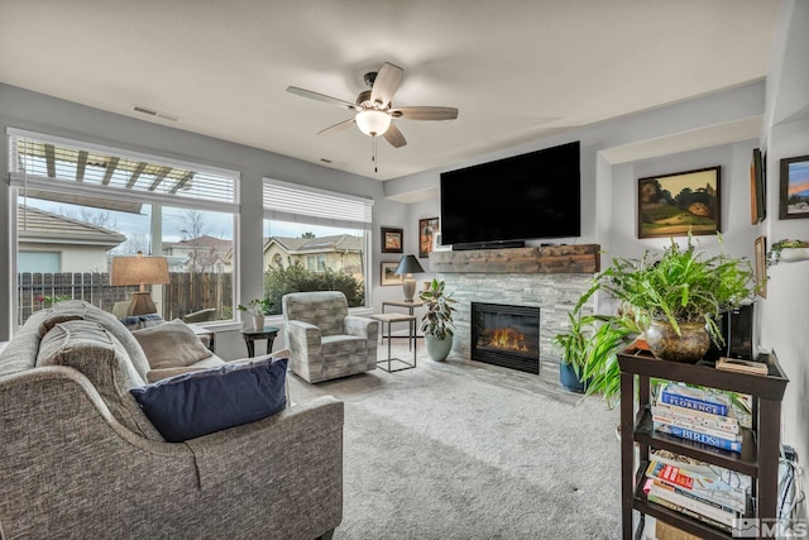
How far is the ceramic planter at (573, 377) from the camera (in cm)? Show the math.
Edges: (560, 361), (583, 393)
Physical size ≈ 36.9 cm
Apparent size = √((583 − 560)² + (393 − 361)²) = 39 px
Focal length ≈ 370 px
Depth = focal length × physical size ÷ apparent size = 370 × 36.9 ÷ 39 = 350.1 cm
